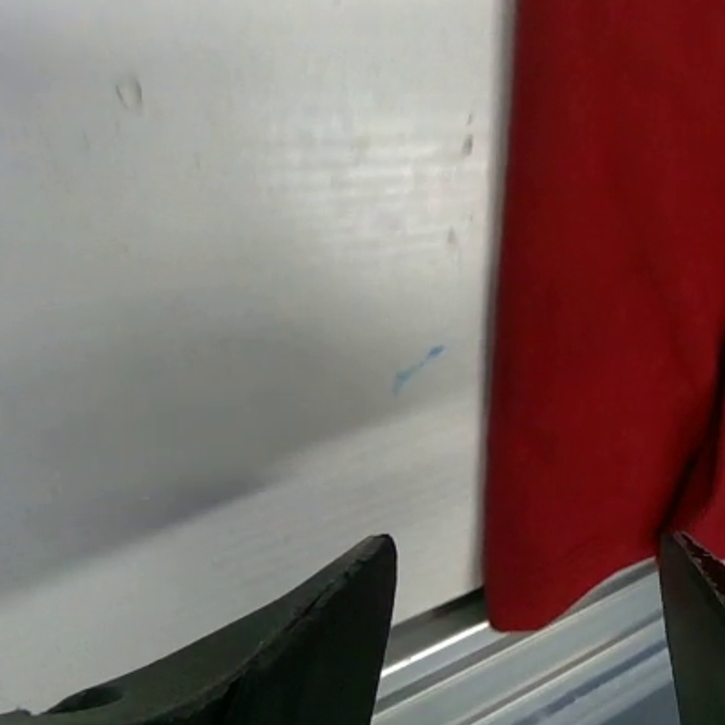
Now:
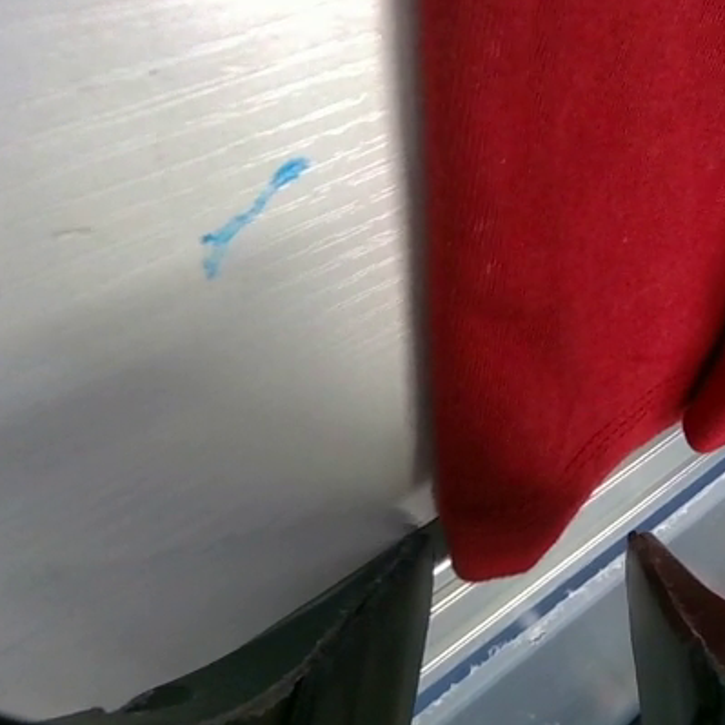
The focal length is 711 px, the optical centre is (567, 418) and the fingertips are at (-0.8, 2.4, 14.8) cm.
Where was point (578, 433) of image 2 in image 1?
[576, 532]
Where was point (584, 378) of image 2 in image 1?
[578, 493]
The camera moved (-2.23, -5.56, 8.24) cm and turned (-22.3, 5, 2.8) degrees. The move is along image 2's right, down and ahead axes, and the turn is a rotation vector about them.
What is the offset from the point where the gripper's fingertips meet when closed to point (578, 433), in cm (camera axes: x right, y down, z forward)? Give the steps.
Same point in image 1: (576, 532)
Lens distortion: small
With the camera's turn undone = (576, 532) rotated by (22.3, -5, -2.8) degrees = (511, 252)
Disparity in y = 252 − 433 = -181 px
Pixels from centre = 252 − 418 = -166 px
Depth = (focal length × move down − pixels from centre × move ahead) ÷ disparity = (711 × (-5.56) − (-166) × 8.24) ÷ (-181) = (-3953.16 − (-1367.84)) ÷ (-181) = -2585.32 ÷ (-181) = 14.3 cm
Right of the camera = (x − centre x) × depth ÷ focal length = (578 − 567) × 14.3 ÷ 711 = 0.2 cm
Down from the camera = (y − centre y) × depth ÷ focal length = (433 − 418) × 14.3 ÷ 711 = 0.3 cm
From the fingertips = (right, down, depth) − fingertips = (0.2, 0.3, 14.3) − (-0.8, 2.4, 14.8) = (1.0, -2.1, -0.5) cm
Is that point where the fingertips would close? no
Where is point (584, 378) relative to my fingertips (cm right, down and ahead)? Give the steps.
Same point in image 1: (578, 493)
Lens distortion: small
With the camera's turn undone = (578, 493) rotated by (22.3, -5, -2.8) degrees = (511, 211)
Disparity in y = 211 − 378 = -167 px
Pixels from centre = 211 − 418 = -207 px
Depth = (focal length × move down − pixels from centre × move ahead) ÷ disparity = (711 × (-5.56) − (-207) × 8.24) ÷ (-167) = (-3953.16 − (-1705.68)) ÷ (-167) = -2247.48 ÷ (-167) = 13.5 cm
Right of the camera = (x − centre x) × depth ÷ focal length = (584 − 567) × 13.5 ÷ 711 = 0.3 cm
Down from the camera = (y − centre y) × depth ÷ focal length = (378 − 418) × 13.5 ÷ 711 = -0.8 cm
From the fingertips = (right, down, depth) − fingertips = (0.3, -0.8, 13.5) − (-0.8, 2.4, 14.8) = (1.1, -3.2, -1.3) cm
Is that point where the fingertips would close? no
